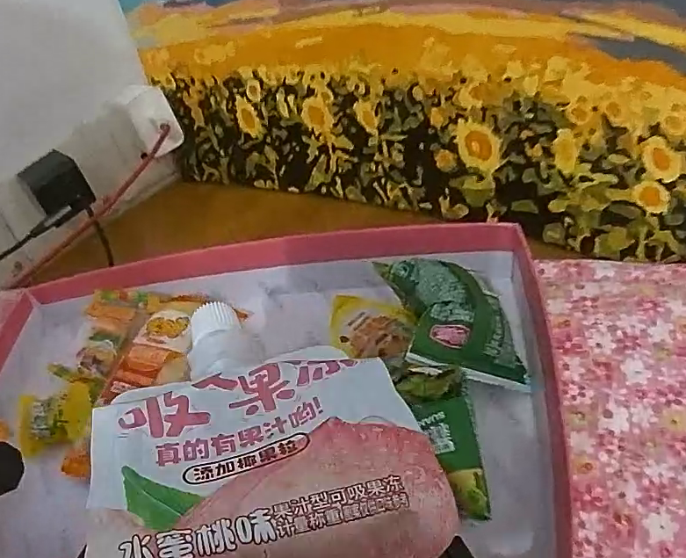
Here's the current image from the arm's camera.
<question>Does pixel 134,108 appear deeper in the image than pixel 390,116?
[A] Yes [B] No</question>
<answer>[A]</answer>
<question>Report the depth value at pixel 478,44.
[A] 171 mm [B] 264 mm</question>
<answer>[B]</answer>
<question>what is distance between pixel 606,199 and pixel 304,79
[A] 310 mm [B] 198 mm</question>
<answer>[B]</answer>
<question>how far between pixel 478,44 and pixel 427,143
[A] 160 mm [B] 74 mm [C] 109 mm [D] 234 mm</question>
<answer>[B]</answer>
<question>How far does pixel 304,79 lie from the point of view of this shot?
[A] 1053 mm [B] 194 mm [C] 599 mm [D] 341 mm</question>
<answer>[D]</answer>
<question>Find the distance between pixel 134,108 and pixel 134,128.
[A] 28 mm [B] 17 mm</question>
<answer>[B]</answer>
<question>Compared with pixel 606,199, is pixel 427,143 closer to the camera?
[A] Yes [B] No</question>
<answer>[B]</answer>
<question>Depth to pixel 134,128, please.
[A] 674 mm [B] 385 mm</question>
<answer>[B]</answer>
